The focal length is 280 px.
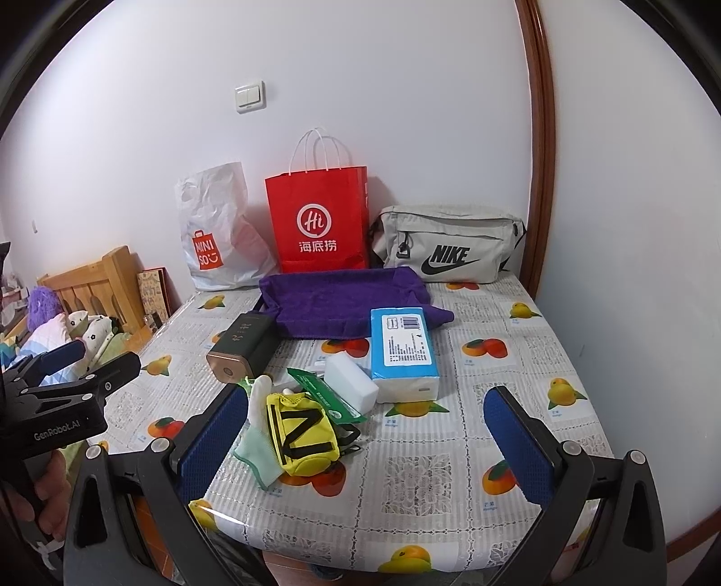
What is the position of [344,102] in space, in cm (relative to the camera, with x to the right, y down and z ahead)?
(-5.9, -53.2, 57.8)

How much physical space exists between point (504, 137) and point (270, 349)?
0.780 m

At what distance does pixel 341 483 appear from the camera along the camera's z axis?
0.273m

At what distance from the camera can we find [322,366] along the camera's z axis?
16.93 inches

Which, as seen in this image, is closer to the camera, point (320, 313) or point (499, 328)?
point (499, 328)

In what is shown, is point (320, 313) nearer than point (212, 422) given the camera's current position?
No

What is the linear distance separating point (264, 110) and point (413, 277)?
0.612m

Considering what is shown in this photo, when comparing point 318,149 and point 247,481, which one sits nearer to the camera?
point 247,481

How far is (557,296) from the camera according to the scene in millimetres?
640

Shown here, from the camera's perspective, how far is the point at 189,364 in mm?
445

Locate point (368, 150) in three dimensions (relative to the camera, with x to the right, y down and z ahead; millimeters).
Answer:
(5, -409, 647)

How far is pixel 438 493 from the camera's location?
0.824 feet

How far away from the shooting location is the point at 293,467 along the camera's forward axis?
0.264 m

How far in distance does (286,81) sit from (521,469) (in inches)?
33.69

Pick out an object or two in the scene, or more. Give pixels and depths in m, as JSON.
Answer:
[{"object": "white foam block", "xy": [352, 388], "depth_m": 0.339}, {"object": "blue tissue pack", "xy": [403, 347], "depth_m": 0.387}, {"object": "yellow pouch", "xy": [304, 435], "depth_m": 0.295}, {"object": "mint green sock", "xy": [259, 455], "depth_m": 0.280}]

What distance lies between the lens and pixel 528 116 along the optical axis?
542 millimetres

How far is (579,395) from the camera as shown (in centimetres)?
33.3

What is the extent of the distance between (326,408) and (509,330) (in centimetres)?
38.1
